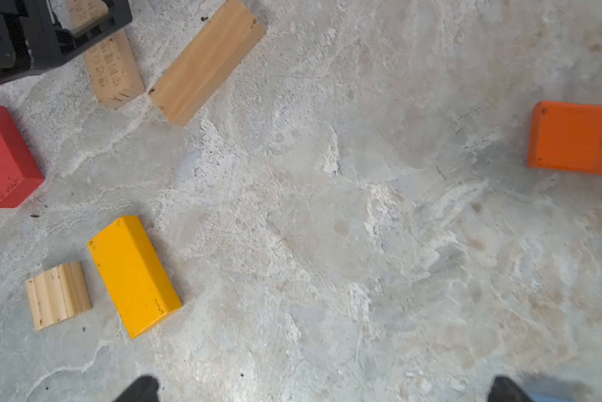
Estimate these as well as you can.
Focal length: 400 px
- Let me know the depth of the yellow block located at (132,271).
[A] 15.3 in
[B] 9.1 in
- B
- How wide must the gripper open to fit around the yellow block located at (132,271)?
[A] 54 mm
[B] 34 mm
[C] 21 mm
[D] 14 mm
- B
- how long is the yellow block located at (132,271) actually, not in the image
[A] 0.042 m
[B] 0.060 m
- B
